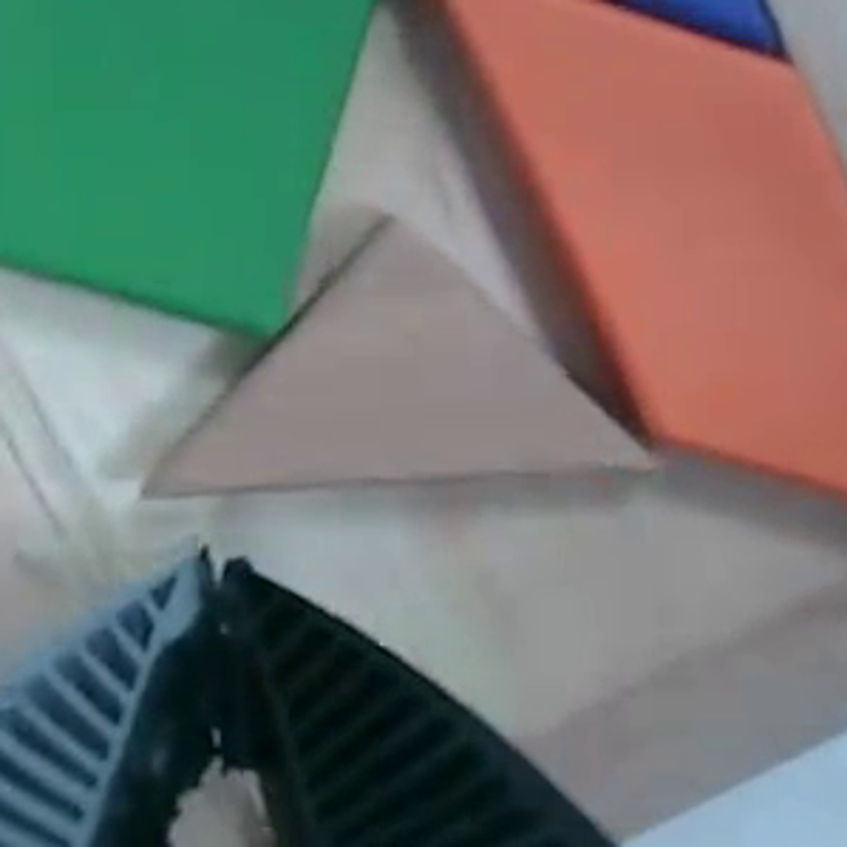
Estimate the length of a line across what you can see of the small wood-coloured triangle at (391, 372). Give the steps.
Physical span: about 2.3 cm
Endpoints: (383, 225), (398, 479)
Span in the image = sqrt((398 - 383)^2 + (479 - 225)^2) = 254 px
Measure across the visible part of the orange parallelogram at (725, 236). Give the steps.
Physical span: about 2.6 cm
Endpoints: (582, 306), (845, 179)
Span in the image = sqrt((845 - 582)^2 + (306 - 179)^2) = 292 px
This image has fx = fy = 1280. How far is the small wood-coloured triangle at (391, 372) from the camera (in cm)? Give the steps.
Distance = focal length * physical span / span in the image = 1280 * 2.3 / 254 = 11.6 cm
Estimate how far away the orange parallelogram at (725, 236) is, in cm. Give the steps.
Distance = focal length * physical span / span in the image = 1280 * 2.6 / 292 = 11.4 cm
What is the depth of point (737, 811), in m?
0.14
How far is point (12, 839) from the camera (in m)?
0.09
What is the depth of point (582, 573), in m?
0.13
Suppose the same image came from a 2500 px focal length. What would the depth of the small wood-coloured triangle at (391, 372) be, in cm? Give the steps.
Distance = focal length * physical span / span in the image = 2500 * 2.3 / 254 = 22.6 cm
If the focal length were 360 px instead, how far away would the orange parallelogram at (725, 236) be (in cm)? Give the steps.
Distance = focal length * physical span / span in the image = 360 * 2.6 / 292 = 3.2 cm
